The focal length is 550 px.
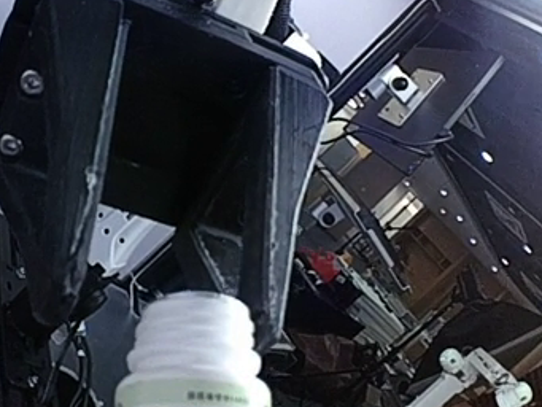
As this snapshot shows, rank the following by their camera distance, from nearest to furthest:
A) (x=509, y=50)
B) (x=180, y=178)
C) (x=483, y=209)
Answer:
(x=180, y=178)
(x=509, y=50)
(x=483, y=209)

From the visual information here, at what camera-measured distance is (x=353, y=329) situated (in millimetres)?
4012

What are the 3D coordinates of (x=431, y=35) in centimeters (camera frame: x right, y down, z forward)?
(27.5, -27.2, 85.9)

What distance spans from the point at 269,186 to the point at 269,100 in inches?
1.13

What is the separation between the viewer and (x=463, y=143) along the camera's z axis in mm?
5602

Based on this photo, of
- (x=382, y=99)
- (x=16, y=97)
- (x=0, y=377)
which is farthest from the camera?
(x=382, y=99)

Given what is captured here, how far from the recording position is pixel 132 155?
16.8cm

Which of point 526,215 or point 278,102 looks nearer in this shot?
point 278,102

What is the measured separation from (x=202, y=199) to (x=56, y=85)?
71mm

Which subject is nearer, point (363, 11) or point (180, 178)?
point (180, 178)

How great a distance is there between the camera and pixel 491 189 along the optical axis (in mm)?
5506

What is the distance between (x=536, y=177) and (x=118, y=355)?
4921 millimetres

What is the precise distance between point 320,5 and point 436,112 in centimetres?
23.2

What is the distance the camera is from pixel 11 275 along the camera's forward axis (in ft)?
2.112

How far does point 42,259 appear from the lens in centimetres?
9.9

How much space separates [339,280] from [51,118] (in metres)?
4.173

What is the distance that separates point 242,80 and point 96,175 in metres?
0.070

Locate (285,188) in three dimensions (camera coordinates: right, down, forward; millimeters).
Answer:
(3, -4, 134)

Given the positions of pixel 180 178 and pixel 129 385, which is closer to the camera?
pixel 129 385

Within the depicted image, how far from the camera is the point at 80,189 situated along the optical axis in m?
0.101

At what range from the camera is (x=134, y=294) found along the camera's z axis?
89.5 centimetres

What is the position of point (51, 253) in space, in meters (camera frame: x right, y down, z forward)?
(-0.040, 0.010, 0.095)

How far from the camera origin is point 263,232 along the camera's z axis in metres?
0.125
